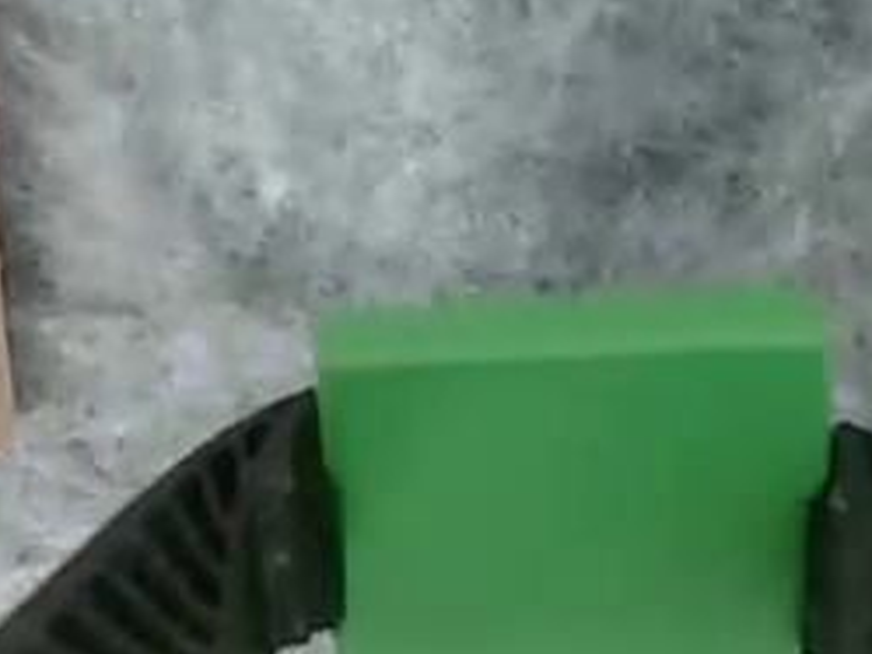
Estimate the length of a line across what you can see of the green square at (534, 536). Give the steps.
Actual span ≈ 3.7 cm
Endpoints: (343, 549), (805, 520)
Span in pixels = sqrt((805 - 343)^2 + (549 - 520)^2) = 463 px
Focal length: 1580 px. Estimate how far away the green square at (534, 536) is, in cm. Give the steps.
Depth = focal length * actual span / span in pixels = 1580 * 3.7 / 463 = 12.6 cm
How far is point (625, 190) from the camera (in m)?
0.156
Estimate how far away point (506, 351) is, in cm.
12.2
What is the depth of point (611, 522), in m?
0.125
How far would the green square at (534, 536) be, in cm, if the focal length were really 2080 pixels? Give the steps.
Depth = focal length * actual span / span in pixels = 2080 * 3.7 / 463 = 16.6 cm
